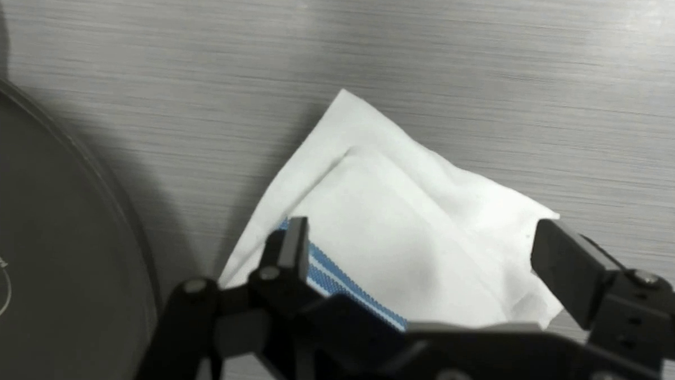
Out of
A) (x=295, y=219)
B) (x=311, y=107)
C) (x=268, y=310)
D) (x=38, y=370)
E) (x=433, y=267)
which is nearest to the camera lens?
(x=268, y=310)

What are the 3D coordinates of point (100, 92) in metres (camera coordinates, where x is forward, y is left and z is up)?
(0.258, 0.148, 0.061)

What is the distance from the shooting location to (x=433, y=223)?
0.221 metres

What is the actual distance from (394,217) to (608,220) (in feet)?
0.431

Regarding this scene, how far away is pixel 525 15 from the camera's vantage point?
22.5cm

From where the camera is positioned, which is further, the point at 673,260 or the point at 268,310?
the point at 673,260

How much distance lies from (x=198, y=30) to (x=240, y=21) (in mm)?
27

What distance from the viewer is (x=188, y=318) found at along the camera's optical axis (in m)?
0.096

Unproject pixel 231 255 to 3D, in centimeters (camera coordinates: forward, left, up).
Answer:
(26.6, 6.8, -4.2)

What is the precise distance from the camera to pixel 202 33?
0.245m

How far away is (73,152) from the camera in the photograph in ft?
0.765

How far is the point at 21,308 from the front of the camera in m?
0.289

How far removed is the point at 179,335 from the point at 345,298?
0.123 ft

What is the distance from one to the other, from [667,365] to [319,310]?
10.82 inches

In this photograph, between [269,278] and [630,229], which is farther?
[630,229]

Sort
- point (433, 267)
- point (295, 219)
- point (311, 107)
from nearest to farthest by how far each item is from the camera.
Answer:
1. point (295, 219)
2. point (433, 267)
3. point (311, 107)

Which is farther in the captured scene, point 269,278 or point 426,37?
point 426,37

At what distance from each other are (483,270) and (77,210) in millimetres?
257

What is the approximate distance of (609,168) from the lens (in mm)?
235

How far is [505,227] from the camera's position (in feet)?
0.742

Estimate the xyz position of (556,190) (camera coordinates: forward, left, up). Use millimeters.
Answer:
(240, -129, 0)

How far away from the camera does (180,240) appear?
27.1 cm

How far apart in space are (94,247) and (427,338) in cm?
25.7
